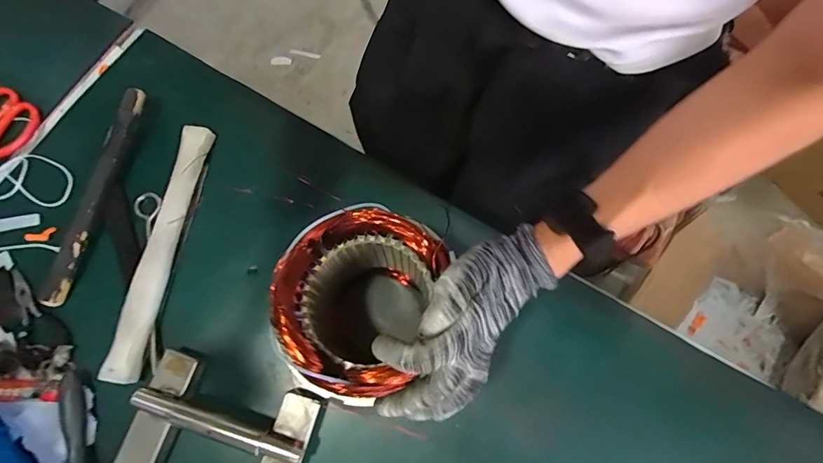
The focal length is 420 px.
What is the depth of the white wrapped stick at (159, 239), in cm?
47.9
